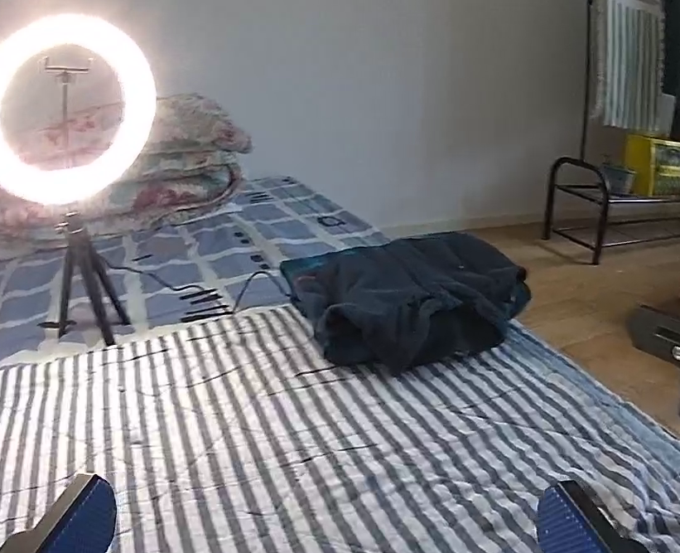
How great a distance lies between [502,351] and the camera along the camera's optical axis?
651mm

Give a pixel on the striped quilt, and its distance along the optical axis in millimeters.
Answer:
(286, 517), 401 millimeters

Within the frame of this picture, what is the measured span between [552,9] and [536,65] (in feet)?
0.973

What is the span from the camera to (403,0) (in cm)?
168.1

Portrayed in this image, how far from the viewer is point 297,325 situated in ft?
2.383

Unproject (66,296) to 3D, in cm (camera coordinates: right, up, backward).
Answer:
(-42.9, -2.2, -72.3)

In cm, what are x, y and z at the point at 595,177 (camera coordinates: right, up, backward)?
(112.6, 46.5, -203.3)

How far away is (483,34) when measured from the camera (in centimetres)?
185.1

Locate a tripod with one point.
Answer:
[63,111]

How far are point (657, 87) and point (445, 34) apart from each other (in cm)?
107.4

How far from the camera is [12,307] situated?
834mm

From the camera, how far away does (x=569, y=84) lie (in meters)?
2.088

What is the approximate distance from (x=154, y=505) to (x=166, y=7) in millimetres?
1487

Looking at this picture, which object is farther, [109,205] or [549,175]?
[549,175]

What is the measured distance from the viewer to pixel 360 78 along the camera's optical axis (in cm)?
174.9

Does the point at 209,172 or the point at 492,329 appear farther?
the point at 209,172

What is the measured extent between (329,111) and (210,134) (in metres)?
0.659

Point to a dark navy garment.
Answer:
(409, 307)

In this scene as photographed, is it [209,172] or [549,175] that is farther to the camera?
[549,175]

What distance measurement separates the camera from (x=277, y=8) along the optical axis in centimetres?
153.2
